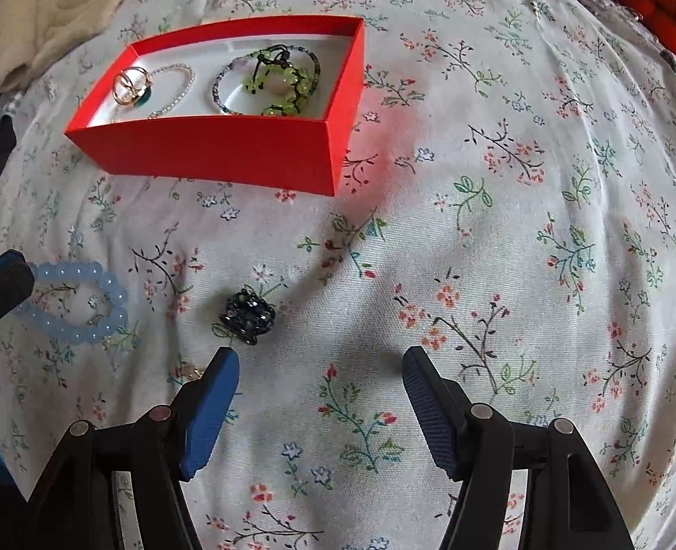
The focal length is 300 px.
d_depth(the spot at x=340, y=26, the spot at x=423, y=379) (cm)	3.6
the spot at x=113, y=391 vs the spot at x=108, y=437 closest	spot at x=108, y=437
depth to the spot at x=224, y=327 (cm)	14.1
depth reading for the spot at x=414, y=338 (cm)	12.9
